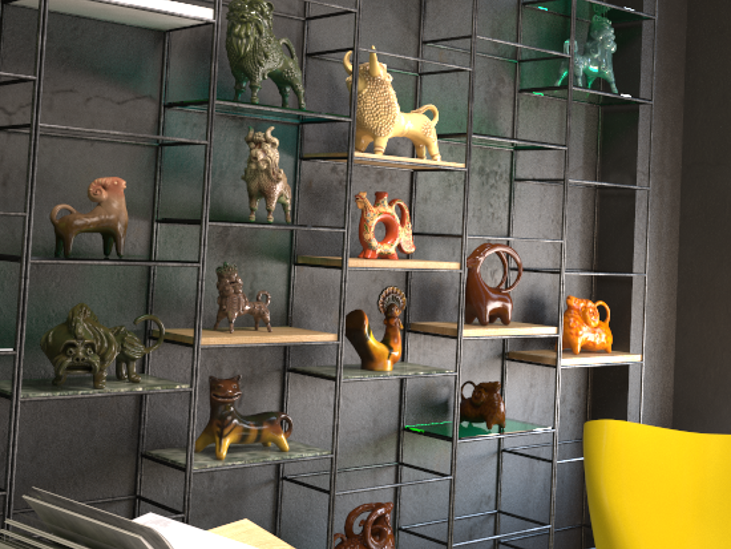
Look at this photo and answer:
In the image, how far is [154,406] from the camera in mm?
3506

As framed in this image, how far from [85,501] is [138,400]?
1.00 ft

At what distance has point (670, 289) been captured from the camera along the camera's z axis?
4.77 metres

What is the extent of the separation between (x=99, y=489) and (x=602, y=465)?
1.41 metres

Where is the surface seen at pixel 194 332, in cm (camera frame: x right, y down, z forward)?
(-46, 16, 326)

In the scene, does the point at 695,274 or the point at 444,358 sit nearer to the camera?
the point at 444,358

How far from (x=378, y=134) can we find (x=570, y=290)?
1.33m

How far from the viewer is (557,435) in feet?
13.9

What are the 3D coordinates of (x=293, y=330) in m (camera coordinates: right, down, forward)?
(-0.22, 0.17, 3.65)

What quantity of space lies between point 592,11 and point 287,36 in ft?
4.48

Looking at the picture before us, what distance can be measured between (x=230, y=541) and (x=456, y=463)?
121 cm

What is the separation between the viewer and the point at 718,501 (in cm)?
320

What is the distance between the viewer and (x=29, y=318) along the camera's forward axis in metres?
3.25

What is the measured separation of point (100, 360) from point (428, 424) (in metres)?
1.43

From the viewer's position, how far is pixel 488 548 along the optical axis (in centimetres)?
443

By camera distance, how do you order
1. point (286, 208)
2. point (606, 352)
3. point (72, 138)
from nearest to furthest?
1. point (72, 138)
2. point (286, 208)
3. point (606, 352)

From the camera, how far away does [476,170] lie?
4284 millimetres

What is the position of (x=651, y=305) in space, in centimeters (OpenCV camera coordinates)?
(115, 12, 470)

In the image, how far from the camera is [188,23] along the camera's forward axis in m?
3.29

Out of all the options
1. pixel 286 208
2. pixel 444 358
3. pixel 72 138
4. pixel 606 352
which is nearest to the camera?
pixel 72 138

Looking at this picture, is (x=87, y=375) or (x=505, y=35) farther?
(x=505, y=35)

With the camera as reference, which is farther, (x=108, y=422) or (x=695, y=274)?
(x=695, y=274)

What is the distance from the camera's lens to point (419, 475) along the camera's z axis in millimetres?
4188
